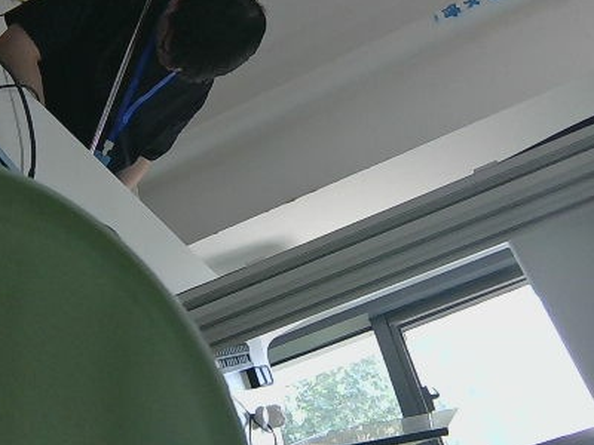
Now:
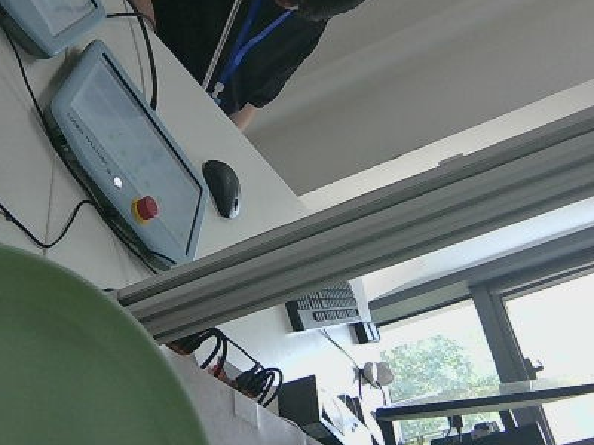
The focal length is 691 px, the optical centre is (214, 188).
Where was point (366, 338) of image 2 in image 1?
[258, 383]
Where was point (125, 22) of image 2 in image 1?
[4, 94]
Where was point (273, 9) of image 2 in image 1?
[159, 70]
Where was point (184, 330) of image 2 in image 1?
hidden
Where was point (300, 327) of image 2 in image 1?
hidden
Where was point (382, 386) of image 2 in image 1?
[274, 429]
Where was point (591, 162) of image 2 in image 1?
[367, 264]
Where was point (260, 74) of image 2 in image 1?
[149, 131]
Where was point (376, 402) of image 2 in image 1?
out of view
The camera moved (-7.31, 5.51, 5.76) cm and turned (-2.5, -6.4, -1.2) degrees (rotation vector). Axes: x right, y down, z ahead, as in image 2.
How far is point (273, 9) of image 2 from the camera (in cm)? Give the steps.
Same point in image 1: (159, 70)
Lens distortion: small
With the camera's turn undone = (159, 70) rotated by (2.5, 6.4, 1.2) degrees = (239, 39)
Parallax in x = 239 − 273 = -34 px
Pixels from centre = 239 − 214 = 25 px
Depth = (focal length × move right − pixels from centre × move ahead) / parallax = (691 × (-7.31) − 25 × 5.76) / (-34) = (-5051.21 − 144) / (-34) = -5195.21 / (-34) = 152.8 cm
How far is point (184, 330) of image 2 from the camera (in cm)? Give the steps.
Same point in image 1: hidden, so can't triangulate
Estimated depth ≈ 57.1 cm
